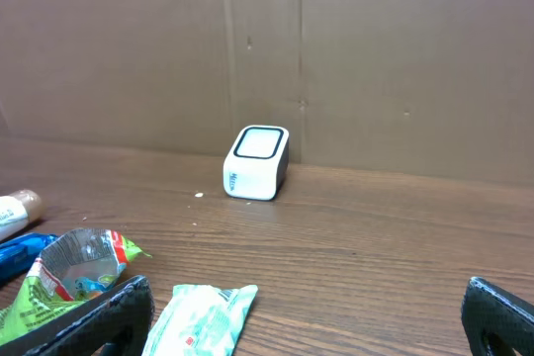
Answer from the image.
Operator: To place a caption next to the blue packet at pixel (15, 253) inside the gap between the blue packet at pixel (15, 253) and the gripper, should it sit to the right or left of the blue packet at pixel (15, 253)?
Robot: right
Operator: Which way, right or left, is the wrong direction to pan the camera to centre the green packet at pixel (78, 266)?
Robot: right
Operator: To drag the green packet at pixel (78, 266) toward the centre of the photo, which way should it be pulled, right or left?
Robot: right
